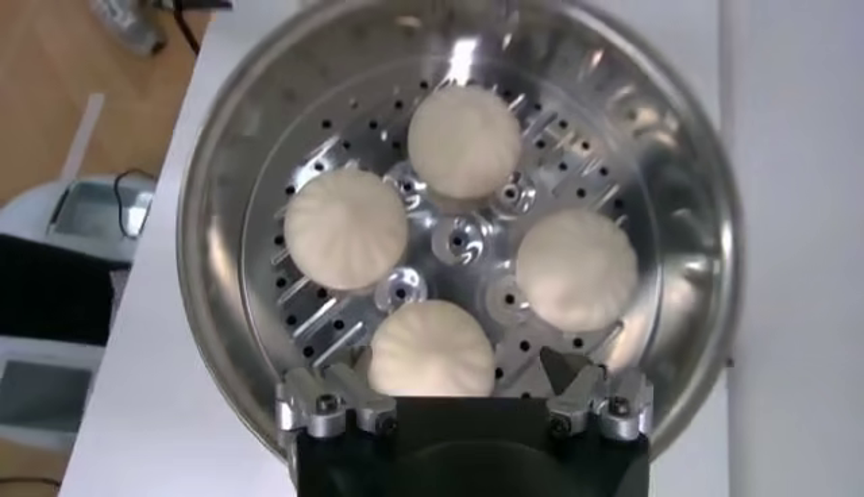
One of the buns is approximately 7.6 cm in width.
